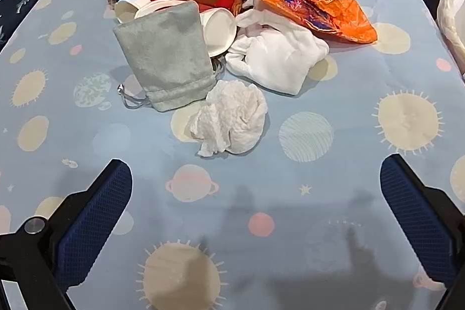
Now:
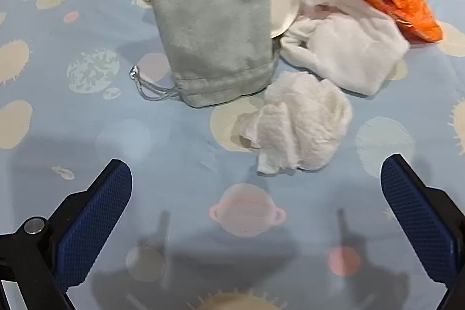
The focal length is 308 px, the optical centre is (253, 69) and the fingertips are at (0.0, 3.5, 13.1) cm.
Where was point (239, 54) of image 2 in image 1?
[185, 70]
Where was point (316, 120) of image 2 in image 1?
[234, 115]
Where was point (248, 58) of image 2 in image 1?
[192, 72]
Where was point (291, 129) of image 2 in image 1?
[219, 122]
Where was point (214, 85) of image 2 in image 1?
[171, 94]
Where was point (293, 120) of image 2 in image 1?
[220, 116]
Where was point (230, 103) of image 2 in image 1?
[186, 106]
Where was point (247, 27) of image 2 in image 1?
[188, 50]
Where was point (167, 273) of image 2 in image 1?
[133, 228]
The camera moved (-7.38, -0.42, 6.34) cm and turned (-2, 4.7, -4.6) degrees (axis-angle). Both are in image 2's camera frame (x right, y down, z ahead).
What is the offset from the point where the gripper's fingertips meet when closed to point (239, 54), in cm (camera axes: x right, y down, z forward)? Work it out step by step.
In image 1: (185, 70)
Lens distortion: small
Without the rotation = (185, 70) rotated by (2, -4.7, 4.6) degrees = (158, 53)
Parallax in x = 158 - 239 = -81 px
Pixels from centre = 158 - 253 = -95 px
Depth = (focal length × move right - pixels from centre × move ahead) / parallax = (308 × (-7.38) - (-95) × 6.34) / (-81) = (-2273.04 - (-602.3)) / (-81) = -1670.74 / (-81) = 20.6 cm
Right of the camera = (x - centre x) × depth / focal length = (239 - 253) × 20.6 / 308 = -0.9 cm
Down from the camera = (y - centre y) × depth / focal length = (54 - 69) × 20.6 / 308 = -1.0 cm
Offset = (right, down, depth) - fingertips = (-0.9, -1.0, 20.6) - (0.0, 3.5, 13.1) = (-0.9, -4.5, 7.5) cm
Is that point where the fingertips would close? no
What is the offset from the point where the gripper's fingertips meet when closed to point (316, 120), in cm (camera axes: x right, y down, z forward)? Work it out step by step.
In image 1: (234, 115)
Lens distortion: small
Without the rotation = (234, 115) rotated by (2, -4.7, 4.6) degrees = (205, 102)
Parallax in x = 205 - 316 = -111 px
Pixels from centre = 205 - 253 = -48 px
Depth = (focal length × move right - pixels from centre × move ahead) / parallax = (308 × (-7.38) - (-48) × 6.34) / (-111) = (-2273.04 - (-304.32)) / (-111) = -1968.72 / (-111) = 17.7 cm
Right of the camera = (x - centre x) × depth / focal length = (316 - 253) × 17.7 / 308 = 3.6 cm
Down from the camera = (y - centre y) × depth / focal length = (120 - 69) × 17.7 / 308 = 2.9 cm
Offset = (right, down, depth) - fingertips = (3.6, 2.9, 17.7) - (0.0, 3.5, 13.1) = (3.6, -0.6, 4.6) cm
Is that point where the fingertips would close? no
